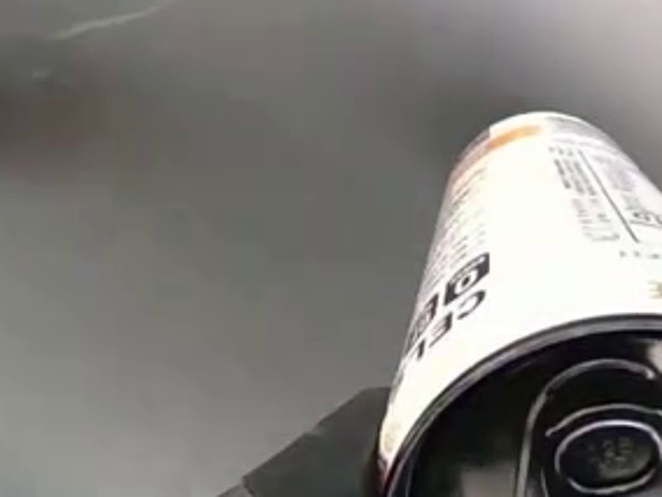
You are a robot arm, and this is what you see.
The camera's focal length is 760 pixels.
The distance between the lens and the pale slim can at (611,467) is 81mm.
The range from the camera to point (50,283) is 322mm.
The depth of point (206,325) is 314mm.
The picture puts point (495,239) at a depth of 110mm.
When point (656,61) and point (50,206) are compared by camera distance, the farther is point (50,206).
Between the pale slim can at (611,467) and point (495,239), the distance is 40mm.
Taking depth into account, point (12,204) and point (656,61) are 242mm apart.
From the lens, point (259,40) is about 281mm away.
